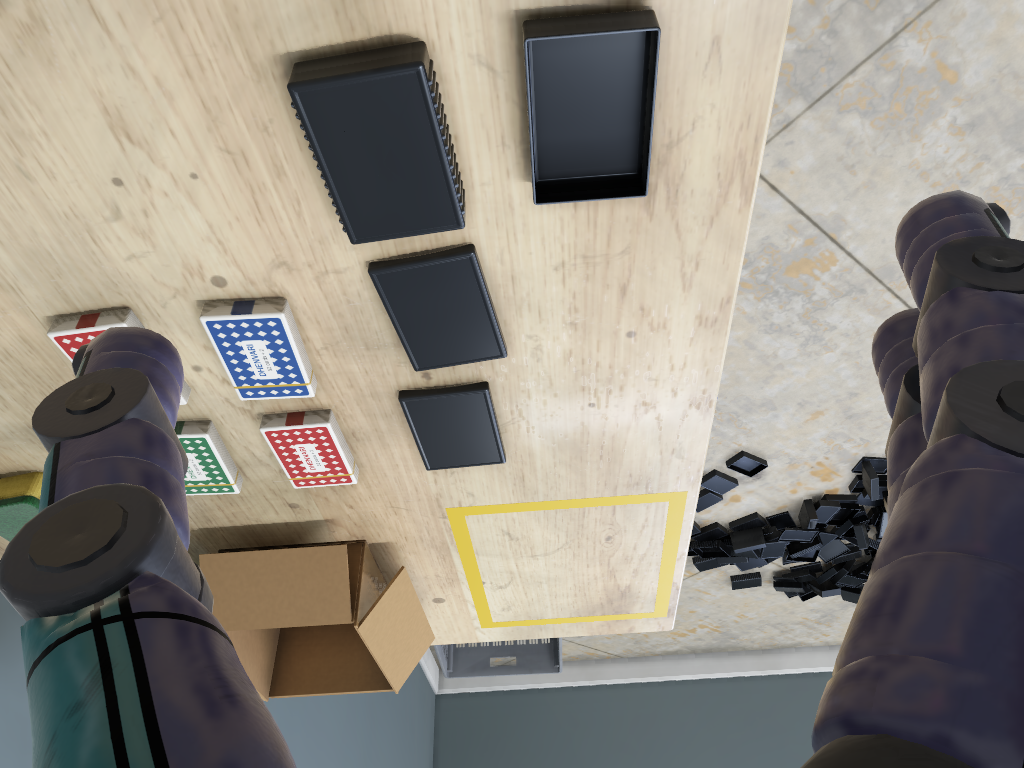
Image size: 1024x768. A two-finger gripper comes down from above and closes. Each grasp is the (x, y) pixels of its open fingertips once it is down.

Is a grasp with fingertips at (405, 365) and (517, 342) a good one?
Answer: No

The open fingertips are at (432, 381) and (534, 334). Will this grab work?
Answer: No

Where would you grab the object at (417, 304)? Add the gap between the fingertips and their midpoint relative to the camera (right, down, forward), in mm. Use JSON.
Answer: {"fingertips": [[378, 320], [507, 298]], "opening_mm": 90, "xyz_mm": [-47, -50, 511]}

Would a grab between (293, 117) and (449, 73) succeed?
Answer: Yes

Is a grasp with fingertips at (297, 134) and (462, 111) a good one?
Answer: Yes

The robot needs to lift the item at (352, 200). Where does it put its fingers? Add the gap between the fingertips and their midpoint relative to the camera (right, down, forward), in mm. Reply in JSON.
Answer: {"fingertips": [[306, 156], [467, 130]], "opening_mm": 90, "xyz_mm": [-68, -130, 410]}

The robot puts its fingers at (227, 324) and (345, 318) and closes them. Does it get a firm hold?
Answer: No

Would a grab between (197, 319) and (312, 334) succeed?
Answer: Yes

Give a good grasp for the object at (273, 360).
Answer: [[208, 349], [319, 344]]

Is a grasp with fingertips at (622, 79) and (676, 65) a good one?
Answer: Yes

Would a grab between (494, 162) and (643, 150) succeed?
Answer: No

